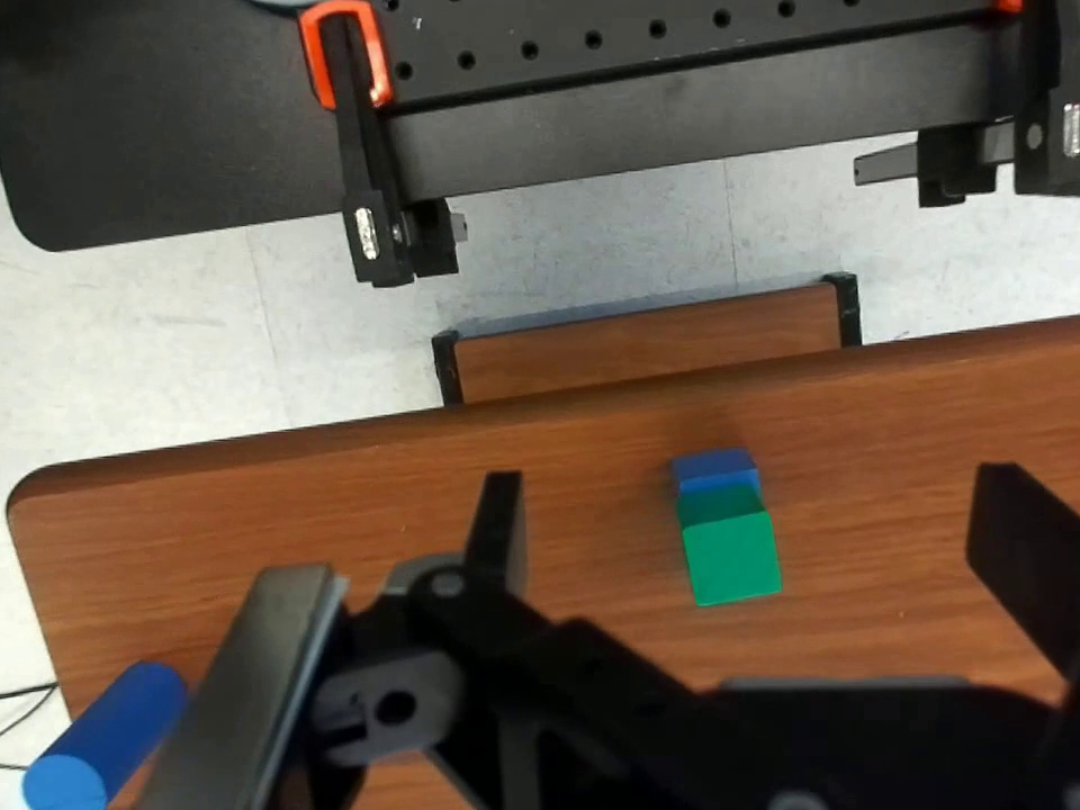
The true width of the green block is 2.9 cm.
